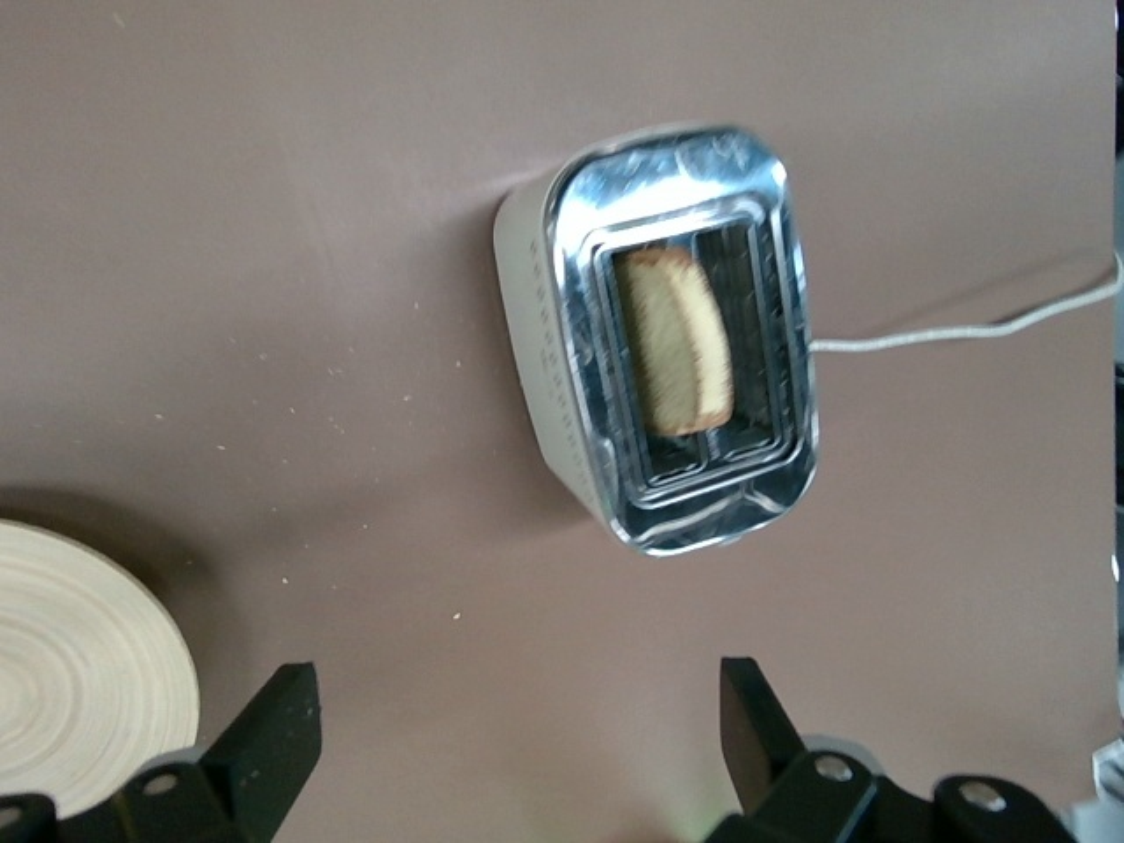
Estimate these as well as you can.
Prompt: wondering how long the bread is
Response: About 4.1 inches

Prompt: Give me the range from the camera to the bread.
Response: About 14.3 inches

